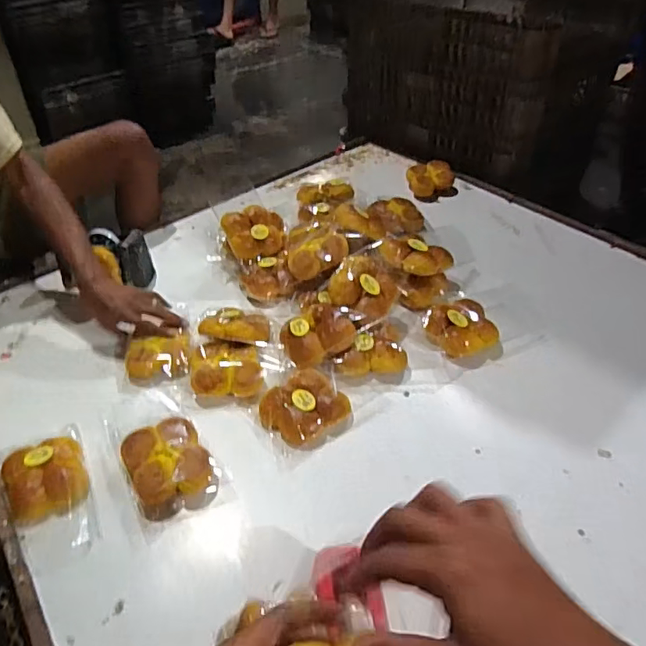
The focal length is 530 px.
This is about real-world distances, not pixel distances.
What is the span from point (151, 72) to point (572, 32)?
64.81 inches

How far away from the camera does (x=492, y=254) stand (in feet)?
3.67

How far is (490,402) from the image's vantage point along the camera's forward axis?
856 mm

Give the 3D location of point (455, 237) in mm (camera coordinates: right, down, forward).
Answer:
(273, -180, 1167)

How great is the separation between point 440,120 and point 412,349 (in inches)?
29.19

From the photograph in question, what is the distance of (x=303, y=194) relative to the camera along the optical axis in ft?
4.17

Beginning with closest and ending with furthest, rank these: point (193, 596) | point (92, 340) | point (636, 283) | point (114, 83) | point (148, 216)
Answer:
1. point (193, 596)
2. point (92, 340)
3. point (636, 283)
4. point (148, 216)
5. point (114, 83)

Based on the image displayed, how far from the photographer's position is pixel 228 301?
103.3cm

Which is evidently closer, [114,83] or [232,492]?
[232,492]

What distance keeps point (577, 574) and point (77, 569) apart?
597 mm

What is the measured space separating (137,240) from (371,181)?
2.098 ft

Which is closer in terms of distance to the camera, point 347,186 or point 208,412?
point 208,412

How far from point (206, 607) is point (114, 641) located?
10.5cm

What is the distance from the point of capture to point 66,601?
0.59m

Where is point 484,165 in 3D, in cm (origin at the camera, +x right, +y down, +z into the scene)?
(38.3, -38.0, 134.7)

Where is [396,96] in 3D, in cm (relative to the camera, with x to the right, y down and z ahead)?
(18.8, -60.3, 144.9)

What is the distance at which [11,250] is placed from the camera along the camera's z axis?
45.84 inches

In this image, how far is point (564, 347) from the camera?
3.133 feet

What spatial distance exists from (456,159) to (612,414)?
0.78m

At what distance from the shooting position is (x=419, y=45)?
1.33 metres

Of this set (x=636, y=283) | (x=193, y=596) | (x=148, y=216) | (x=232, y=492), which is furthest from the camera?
(x=148, y=216)

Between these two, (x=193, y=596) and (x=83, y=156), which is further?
(x=83, y=156)

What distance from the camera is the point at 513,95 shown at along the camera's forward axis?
121.8 centimetres
